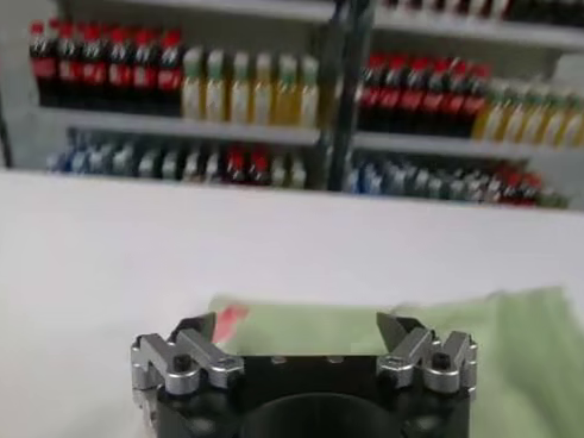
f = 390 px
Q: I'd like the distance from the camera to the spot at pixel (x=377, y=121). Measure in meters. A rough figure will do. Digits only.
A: 1.3
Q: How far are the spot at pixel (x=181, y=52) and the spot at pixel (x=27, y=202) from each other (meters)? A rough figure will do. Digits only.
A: 0.8
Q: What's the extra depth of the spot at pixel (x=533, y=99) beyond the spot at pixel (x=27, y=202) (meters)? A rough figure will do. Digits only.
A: 0.8
